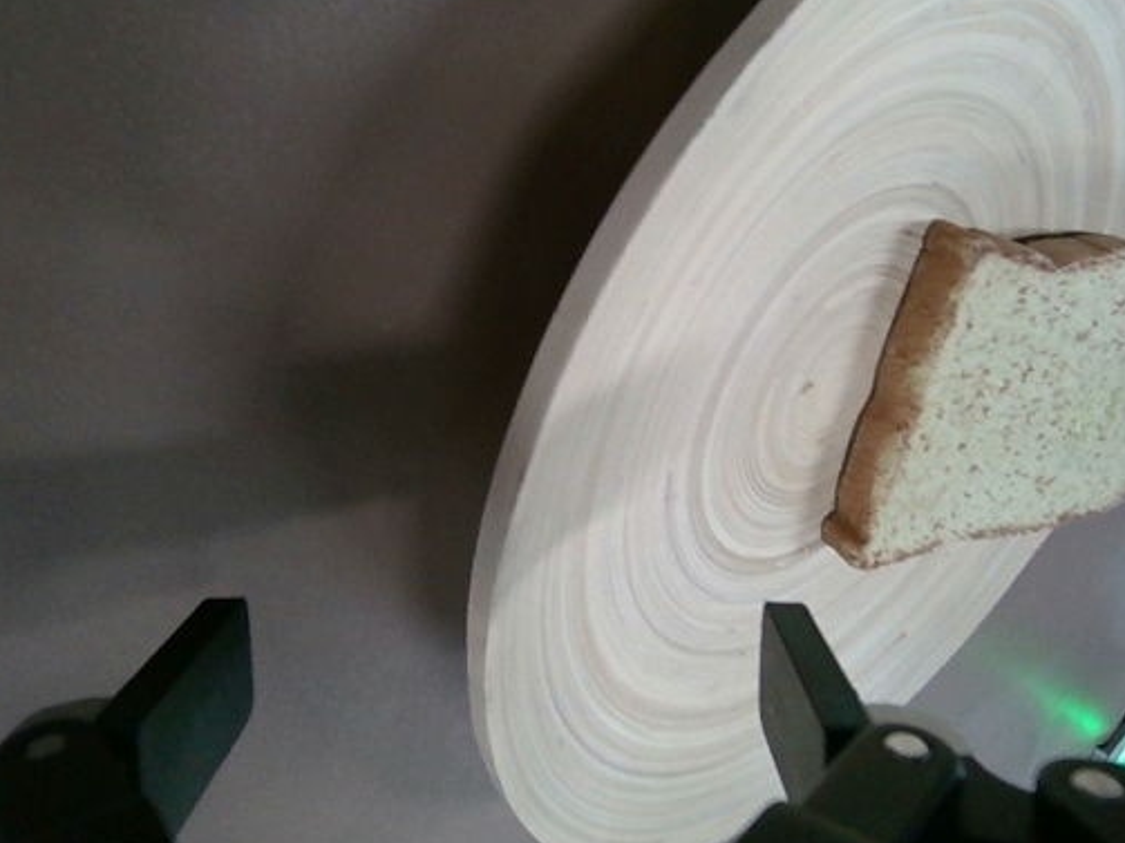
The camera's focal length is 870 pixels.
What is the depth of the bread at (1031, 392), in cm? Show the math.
Actual size ≈ 11.2 cm
Opposite edges: (980, 537), (1089, 232)
Size in the image = √((1089 − 980)² + (537 − 232)²) = 324 px
Depth = focal length × actual size ÷ size in the image = 870 × 11.2 ÷ 324 = 30.1 cm
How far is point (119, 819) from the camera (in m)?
0.088
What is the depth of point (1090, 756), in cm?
101.7
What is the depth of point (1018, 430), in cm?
29.4
